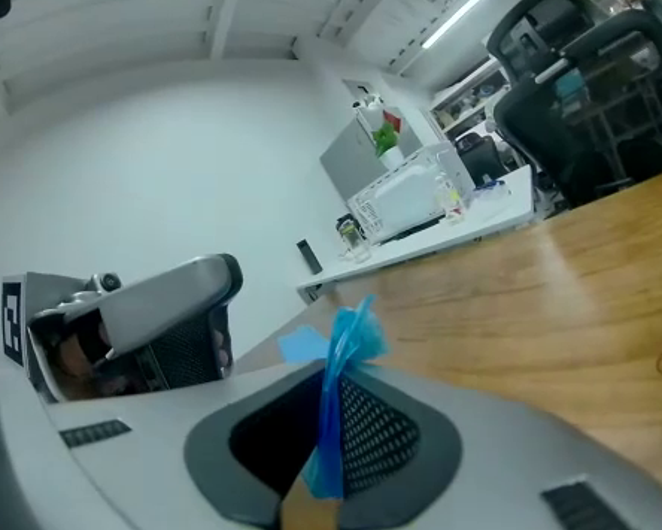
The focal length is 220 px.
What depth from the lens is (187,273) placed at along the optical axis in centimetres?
10.3

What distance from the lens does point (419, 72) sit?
2909 mm

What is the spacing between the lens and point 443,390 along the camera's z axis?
0.076m

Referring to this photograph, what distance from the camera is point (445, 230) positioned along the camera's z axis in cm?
61.2

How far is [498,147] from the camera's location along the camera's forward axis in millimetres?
1916

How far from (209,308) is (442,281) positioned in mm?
406

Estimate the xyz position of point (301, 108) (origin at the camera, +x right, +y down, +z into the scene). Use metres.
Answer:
(-0.252, -1.334, 1.645)

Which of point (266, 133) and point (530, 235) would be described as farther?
point (266, 133)

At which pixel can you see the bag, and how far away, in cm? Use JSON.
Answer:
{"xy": [334, 379], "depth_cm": 10.1}

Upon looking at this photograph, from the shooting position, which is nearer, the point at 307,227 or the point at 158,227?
the point at 158,227

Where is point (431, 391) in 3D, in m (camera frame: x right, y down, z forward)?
(0.037, 0.048, 0.075)

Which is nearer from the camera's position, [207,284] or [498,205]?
[207,284]

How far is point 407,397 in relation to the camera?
72 mm

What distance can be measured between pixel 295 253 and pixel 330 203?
48.2 centimetres

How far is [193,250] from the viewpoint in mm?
1089

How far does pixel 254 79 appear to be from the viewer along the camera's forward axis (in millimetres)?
1451

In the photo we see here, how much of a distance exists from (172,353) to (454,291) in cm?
37.8

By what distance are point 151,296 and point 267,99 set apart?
1.974 metres
